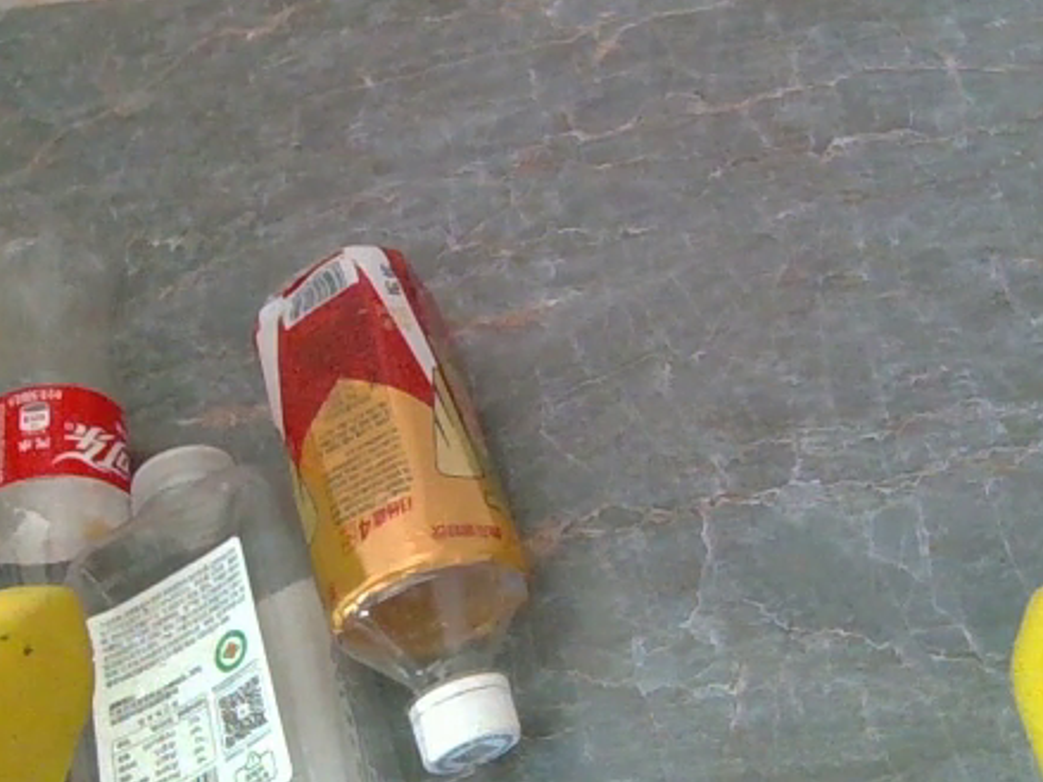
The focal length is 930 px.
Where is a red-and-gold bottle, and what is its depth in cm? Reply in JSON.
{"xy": [393, 478], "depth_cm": 29.2}
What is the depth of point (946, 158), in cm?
37.6
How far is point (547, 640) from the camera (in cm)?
31.4
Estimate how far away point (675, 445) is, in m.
0.34
